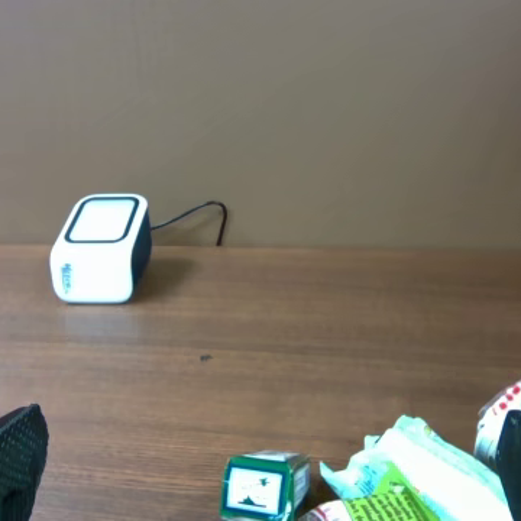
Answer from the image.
In gripper coordinates, the offset from the fingertips to the small green box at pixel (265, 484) is 3 mm to the left, 105 mm down and 75 mm forward.
